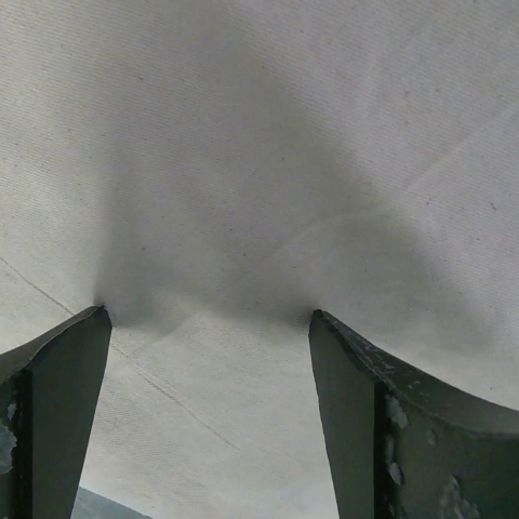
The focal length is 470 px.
end effector advance needed to reach the wrap sheet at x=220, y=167: 19 millimetres
lateral correction for the wrap sheet: right: 4 millimetres
